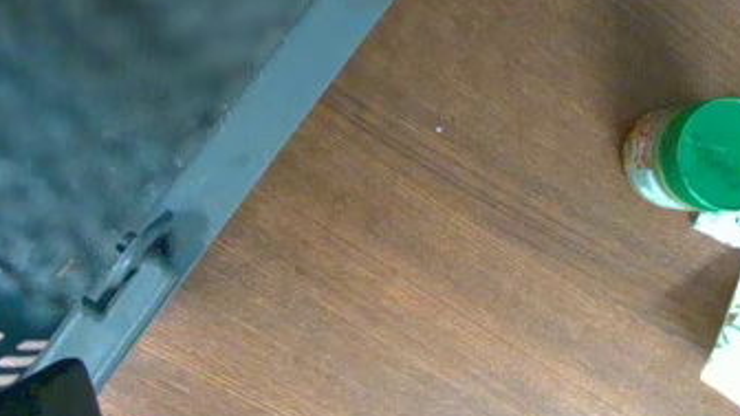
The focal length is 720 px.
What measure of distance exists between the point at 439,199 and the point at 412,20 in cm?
11.7

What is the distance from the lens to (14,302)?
43.3 cm

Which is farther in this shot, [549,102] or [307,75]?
[549,102]

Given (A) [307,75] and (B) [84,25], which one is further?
(B) [84,25]

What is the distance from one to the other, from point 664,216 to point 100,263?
35.4cm

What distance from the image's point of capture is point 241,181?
192 millimetres

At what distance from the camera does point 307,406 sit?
46.5 cm

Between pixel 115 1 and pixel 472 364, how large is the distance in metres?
0.310

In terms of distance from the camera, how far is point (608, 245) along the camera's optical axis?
468 mm

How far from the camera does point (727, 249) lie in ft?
1.548

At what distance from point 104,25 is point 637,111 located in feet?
1.110

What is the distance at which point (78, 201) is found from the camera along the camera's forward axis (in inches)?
16.87

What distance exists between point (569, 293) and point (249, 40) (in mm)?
259

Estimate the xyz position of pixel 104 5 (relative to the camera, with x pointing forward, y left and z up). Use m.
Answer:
(0.423, 0.152, 0.117)

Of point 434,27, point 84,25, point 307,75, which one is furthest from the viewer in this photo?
point 434,27

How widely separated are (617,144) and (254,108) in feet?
1.114

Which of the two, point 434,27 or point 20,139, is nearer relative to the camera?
point 20,139

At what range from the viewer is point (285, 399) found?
46.4cm

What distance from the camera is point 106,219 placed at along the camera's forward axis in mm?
430

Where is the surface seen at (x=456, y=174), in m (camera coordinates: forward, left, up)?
(0.462, -0.057, 0.022)

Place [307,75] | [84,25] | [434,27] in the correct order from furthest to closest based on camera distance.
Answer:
1. [434,27]
2. [84,25]
3. [307,75]

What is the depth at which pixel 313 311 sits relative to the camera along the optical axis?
0.462m

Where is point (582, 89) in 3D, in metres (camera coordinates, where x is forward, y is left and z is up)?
(0.463, -0.143, 0.080)
